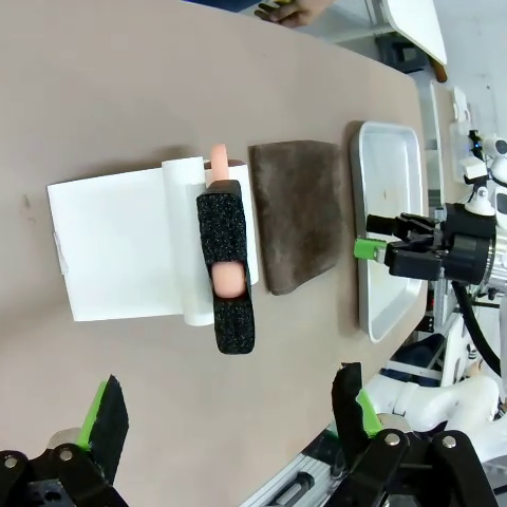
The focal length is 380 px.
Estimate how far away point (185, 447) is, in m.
0.366
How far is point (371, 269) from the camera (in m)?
0.597
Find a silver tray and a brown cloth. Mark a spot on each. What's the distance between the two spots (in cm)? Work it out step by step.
Silver tray: pixel (383, 148), depth ~ 60.4 cm
Brown cloth: pixel (295, 173), depth ~ 42.4 cm
Difference in the image plane ~ 23.9 cm
Depth difference = 60.4 - 42.4 = 18.0 cm
Total distance = sqrt(difference in the image plane**2 + depth difference**2) = sqrt(23.9**2 + 18.0**2) = 29.9 cm
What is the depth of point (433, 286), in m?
1.669
